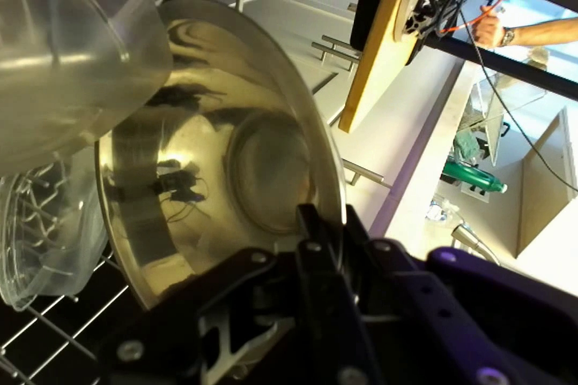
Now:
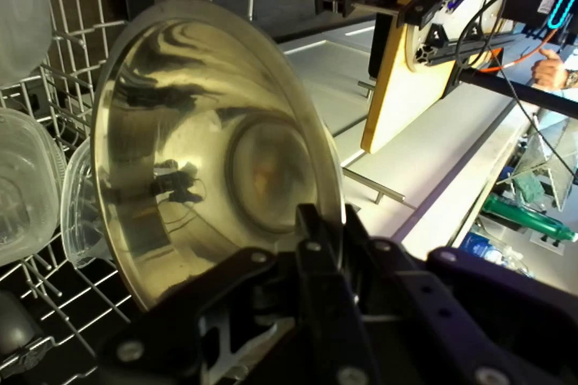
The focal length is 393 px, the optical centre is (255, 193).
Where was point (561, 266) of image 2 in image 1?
[487, 213]
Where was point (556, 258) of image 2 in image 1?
[483, 206]
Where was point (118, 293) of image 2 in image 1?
[74, 322]
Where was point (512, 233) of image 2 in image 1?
[447, 186]
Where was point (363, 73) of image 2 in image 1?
[315, 33]
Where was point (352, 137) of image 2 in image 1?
hidden
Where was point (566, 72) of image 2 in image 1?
[503, 29]
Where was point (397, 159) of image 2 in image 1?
[363, 131]
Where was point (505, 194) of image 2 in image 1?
hidden
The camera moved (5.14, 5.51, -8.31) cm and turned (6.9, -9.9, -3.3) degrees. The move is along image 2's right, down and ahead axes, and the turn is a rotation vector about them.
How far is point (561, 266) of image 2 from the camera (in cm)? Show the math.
Match in image 1: (487, 213)
Lens distortion: small
With the camera's turn undone = (487, 213) rotated by (-6.9, 9.9, 3.3) degrees = (592, 285)
Shift in x = 592 - 561 = 31 px
Pixels from centre = 592 - 255 = 337 px
Depth = (focal length * move right - pixels from centre * move ahead) / shift = (393 * 5.14 - 337 * (-8.31)) / 31 = (2020.02 - (-2800.47)) / 31 = 4820.49 / 31 = 155.5 cm
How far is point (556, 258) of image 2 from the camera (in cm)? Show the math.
Match in image 1: (483, 206)
Lens distortion: small
With the camera's turn undone = (483, 206) rotated by (-6.9, 9.9, 3.3) degrees = (587, 276)
Shift in x = 587 - 556 = 31 px
Pixels from centre = 587 - 255 = 332 px
Depth = (focal length * move right - pixels from centre * move ahead) / shift = (393 * 5.14 - 332 * (-8.31)) / 31 = (2020.02 - (-2758.92)) / 31 = 4778.94 / 31 = 154.2 cm
